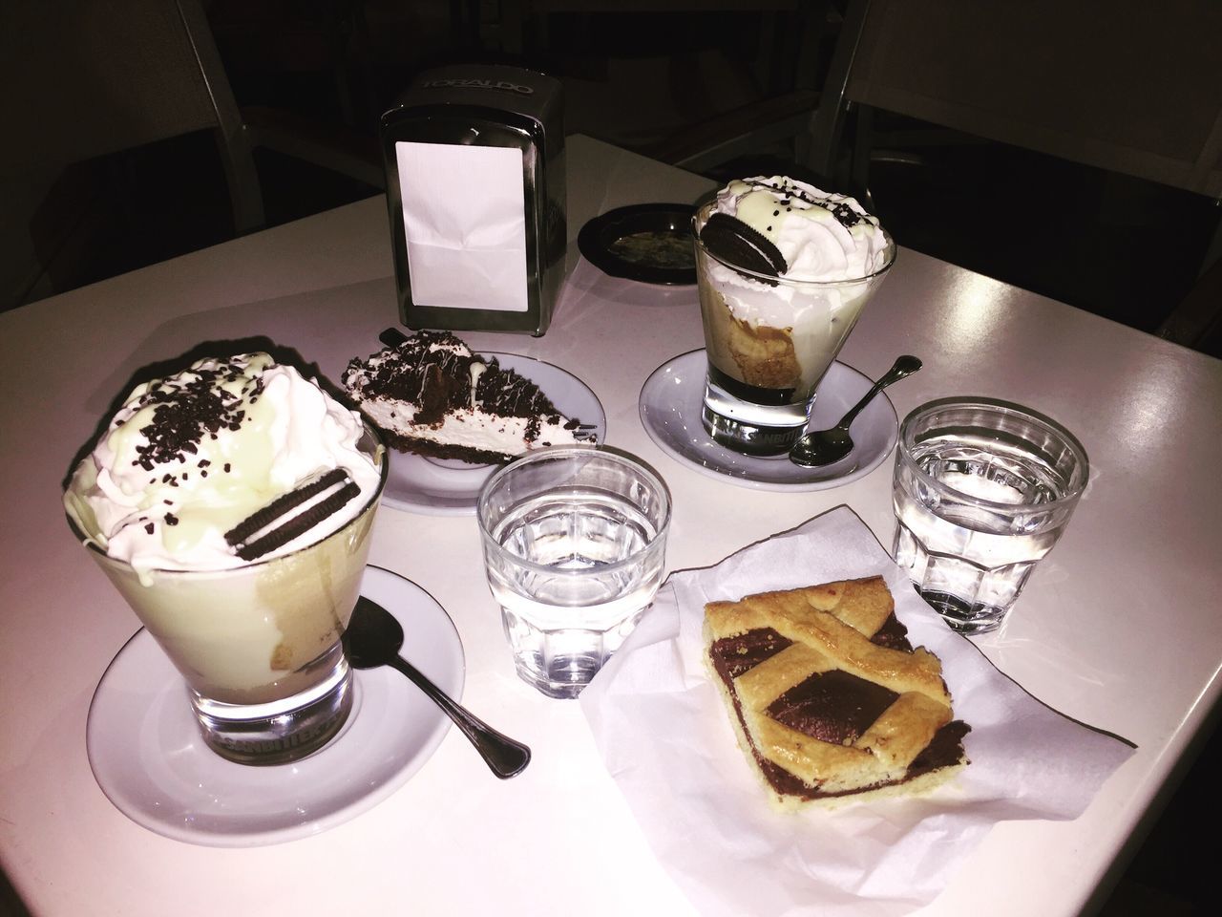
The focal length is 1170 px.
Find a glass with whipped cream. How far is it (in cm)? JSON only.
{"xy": [240, 544], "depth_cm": 35.7}
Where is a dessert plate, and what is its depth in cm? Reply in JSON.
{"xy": [280, 795], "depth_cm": 38.6}
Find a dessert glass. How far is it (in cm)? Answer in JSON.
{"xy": [260, 634], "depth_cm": 37.7}
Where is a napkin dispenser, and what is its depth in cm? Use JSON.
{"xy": [478, 197], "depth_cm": 60.0}
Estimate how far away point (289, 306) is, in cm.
65.7
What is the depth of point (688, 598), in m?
0.452
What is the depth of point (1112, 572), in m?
0.498
